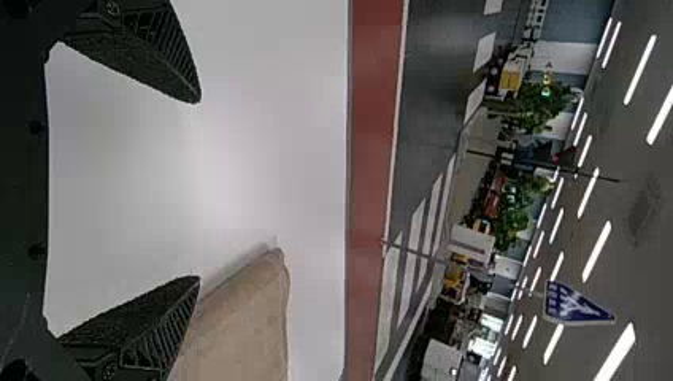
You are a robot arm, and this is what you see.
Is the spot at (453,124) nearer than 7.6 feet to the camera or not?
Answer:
No.
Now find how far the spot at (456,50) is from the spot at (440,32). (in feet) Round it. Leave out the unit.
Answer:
3
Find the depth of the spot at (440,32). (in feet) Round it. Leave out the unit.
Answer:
12
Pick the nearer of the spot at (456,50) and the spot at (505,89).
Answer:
spot at (456,50)
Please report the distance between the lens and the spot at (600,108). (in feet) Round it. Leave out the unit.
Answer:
28
